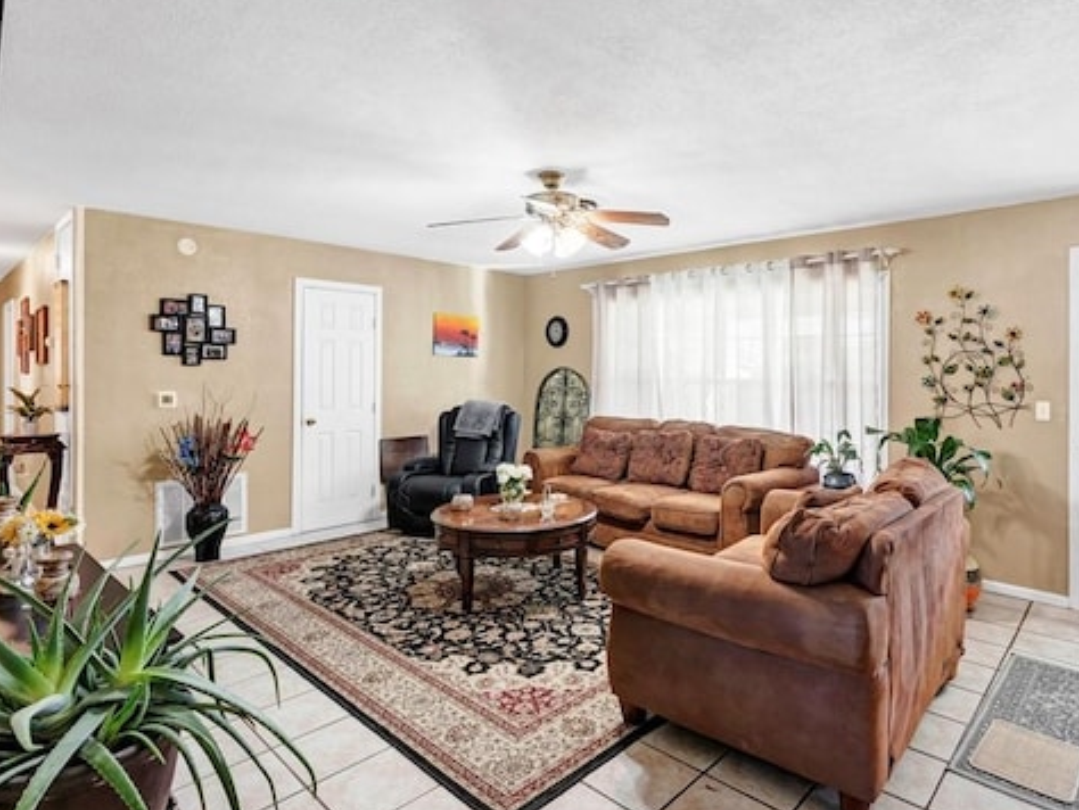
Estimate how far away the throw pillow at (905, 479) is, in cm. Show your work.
Endpoints: (887, 466), (951, 488)
Real span ~ 27.7 cm
Span in pixels = sqrt((951 - 887)**2 + (488 - 466)**2) = 68 px
Focal length ~ 650 px
Distance from the camera = focal length * real span / span in pixels = 650 * 27.7 / 68 = 264.8 cm
